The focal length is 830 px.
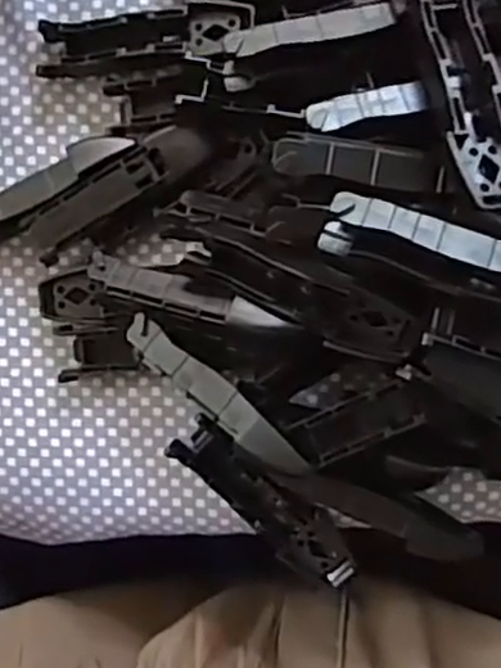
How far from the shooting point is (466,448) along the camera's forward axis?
0.267 meters

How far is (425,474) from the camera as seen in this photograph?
26.0 cm

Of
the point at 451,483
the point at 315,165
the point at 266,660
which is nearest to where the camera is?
the point at 315,165

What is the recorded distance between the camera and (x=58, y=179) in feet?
0.849

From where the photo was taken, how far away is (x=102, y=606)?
0.308m

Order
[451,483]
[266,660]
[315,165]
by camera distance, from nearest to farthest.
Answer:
[315,165], [451,483], [266,660]

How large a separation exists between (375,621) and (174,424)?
0.380 ft

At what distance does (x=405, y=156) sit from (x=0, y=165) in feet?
0.443

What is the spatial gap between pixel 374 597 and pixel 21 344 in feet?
0.553

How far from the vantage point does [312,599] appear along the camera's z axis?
1.055ft

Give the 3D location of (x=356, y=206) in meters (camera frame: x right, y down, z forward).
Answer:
(0.026, -0.031, 0.207)

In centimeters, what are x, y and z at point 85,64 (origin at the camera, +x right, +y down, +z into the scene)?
(-5.3, -8.5, 26.1)

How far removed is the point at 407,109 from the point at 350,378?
8.6cm

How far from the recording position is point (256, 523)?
0.264 m

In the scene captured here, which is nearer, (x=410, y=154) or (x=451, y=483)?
(x=410, y=154)

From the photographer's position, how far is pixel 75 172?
25.6 cm

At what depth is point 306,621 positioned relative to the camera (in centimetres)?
31.4

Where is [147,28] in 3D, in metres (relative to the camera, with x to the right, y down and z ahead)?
(-0.034, -0.098, 0.268)

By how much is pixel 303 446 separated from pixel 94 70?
0.135m

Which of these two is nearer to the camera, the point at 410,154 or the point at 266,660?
the point at 410,154

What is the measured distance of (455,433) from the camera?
0.884 feet
